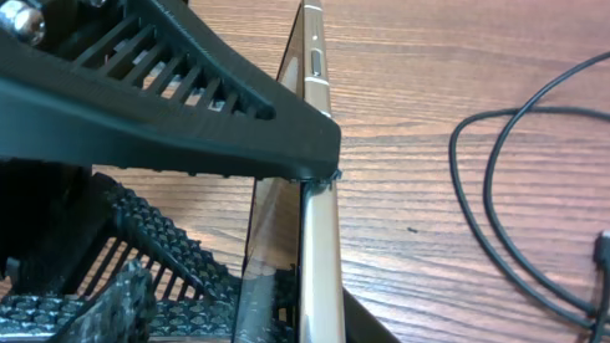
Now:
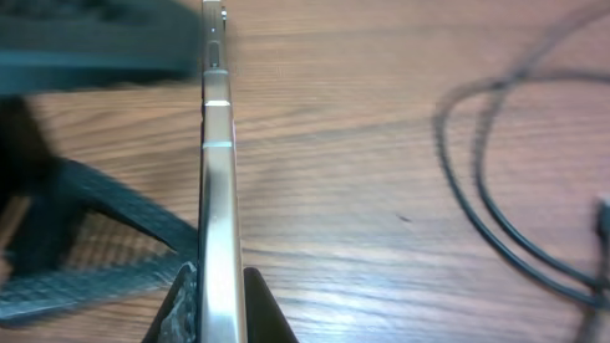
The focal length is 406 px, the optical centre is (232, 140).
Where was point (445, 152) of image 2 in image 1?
[453, 169]
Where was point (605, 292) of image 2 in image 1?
[600, 318]
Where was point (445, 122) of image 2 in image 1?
[455, 140]
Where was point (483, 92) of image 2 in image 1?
[493, 116]
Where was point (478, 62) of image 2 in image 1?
[490, 88]
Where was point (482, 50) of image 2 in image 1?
[494, 77]
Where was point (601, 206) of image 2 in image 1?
[599, 236]
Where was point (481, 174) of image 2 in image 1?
[486, 193]
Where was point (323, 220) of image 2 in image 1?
hidden
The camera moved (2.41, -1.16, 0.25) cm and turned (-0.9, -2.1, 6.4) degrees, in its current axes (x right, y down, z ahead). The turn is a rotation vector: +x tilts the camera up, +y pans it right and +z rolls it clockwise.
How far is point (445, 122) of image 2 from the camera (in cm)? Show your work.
Match in image 1: (455, 140)
Lens distortion: small
Without the rotation = (455, 140) rotated by (0.9, 2.1, -6.4) degrees = (473, 107)
Shift in x = 473 - 445 = 28 px
Pixels from centre = 473 - 232 = 241 px
Depth = (focal length * move right - pixels from centre * move ahead) / shift = (406 * 2.41 - 241 * 0.25) / 28 = (978.46 - 60.25) / 28 = 918.21 / 28 = 32.8 cm
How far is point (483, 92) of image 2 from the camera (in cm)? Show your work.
Match in image 1: (493, 116)
Lens distortion: small
Without the rotation = (493, 116) rotated by (0.9, 2.1, -6.4) degrees = (510, 78)
Shift in x = 510 - 483 = 27 px
Pixels from centre = 510 - 232 = 278 px
Depth = (focal length * move right - pixels from centre * move ahead) / shift = (406 * 2.41 - 278 * 0.25) / 27 = (978.46 - 69.5) / 27 = 908.96 / 27 = 33.7 cm
